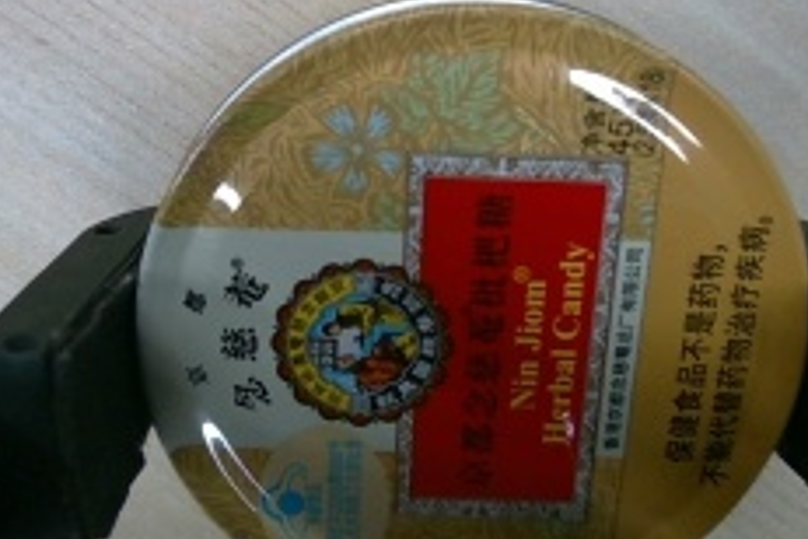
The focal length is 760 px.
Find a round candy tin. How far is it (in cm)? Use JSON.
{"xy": [466, 309], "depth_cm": 6.7}
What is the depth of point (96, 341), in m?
0.066
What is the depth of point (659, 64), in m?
0.063
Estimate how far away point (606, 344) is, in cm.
6.7
